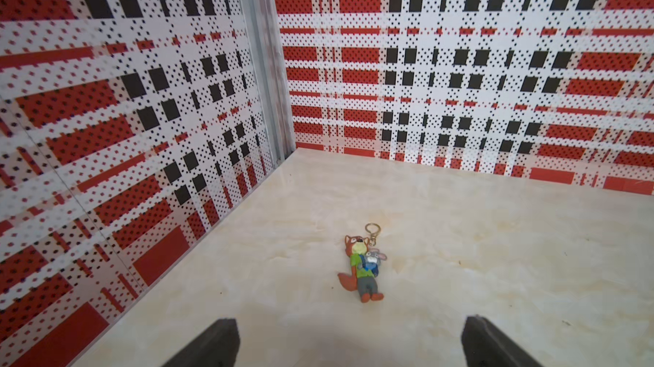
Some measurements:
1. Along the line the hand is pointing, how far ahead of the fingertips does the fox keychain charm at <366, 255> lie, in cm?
14.8
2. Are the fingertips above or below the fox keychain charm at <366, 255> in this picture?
below
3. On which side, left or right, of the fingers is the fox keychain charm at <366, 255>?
right
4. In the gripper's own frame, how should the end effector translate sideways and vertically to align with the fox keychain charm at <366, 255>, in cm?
right by 1.9; down by 9.2
